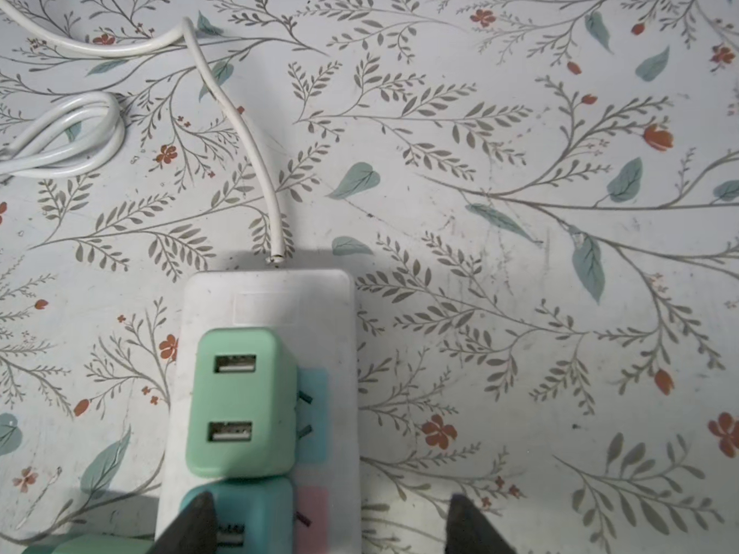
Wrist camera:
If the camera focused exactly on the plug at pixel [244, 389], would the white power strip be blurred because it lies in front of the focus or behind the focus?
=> behind the focus
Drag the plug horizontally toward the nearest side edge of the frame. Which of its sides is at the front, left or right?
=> left
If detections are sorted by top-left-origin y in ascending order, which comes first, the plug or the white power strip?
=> the white power strip
